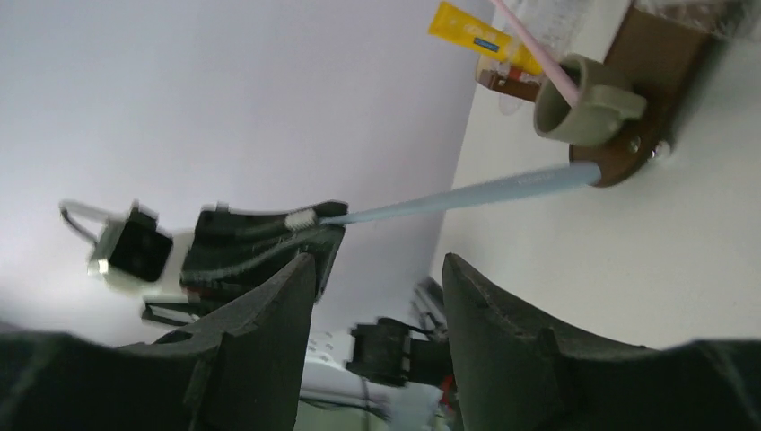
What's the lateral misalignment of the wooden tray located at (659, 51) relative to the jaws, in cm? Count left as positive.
-20

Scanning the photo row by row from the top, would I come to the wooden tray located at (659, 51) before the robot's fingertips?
yes

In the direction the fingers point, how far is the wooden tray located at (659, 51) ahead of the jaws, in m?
0.19

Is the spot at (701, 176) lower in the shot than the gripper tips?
no

